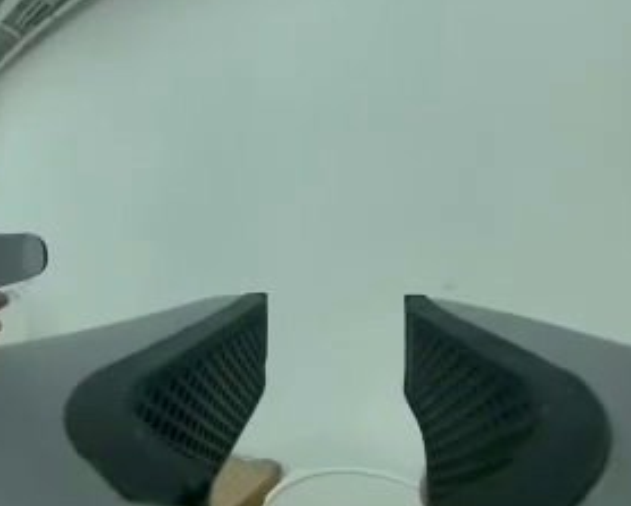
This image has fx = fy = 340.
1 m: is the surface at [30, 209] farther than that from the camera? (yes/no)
Yes

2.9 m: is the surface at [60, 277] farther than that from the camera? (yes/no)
No

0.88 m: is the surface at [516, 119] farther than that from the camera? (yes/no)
No

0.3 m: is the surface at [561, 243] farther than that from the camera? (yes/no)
Yes

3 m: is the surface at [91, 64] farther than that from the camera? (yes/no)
No

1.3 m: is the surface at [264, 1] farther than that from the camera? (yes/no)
No

